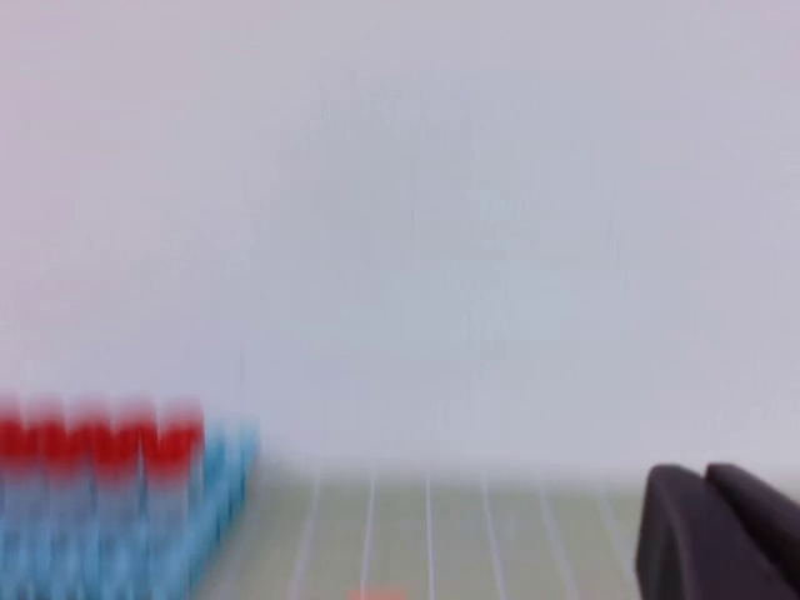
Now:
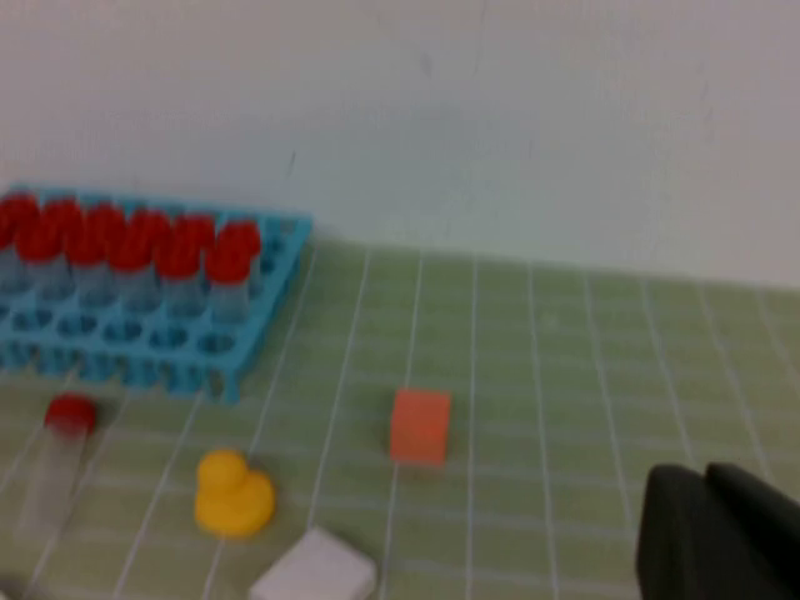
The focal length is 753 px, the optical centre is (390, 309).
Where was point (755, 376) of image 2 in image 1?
hidden
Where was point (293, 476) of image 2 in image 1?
out of view
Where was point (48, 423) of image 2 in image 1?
out of view
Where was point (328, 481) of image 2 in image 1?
out of view
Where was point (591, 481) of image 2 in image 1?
out of view
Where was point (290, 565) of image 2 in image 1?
out of view
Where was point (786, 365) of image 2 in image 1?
hidden
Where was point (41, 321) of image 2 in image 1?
out of view
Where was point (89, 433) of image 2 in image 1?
out of view
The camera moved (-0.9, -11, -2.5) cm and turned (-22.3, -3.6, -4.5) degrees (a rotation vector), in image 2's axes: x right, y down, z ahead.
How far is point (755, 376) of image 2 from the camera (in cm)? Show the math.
Same point in image 1: hidden, so can't triangulate
Depth by eye ≈ 58.6 cm
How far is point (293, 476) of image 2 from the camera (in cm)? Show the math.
Same point in image 1: out of view, so can't triangulate
Depth by eye ≈ 49.3 cm
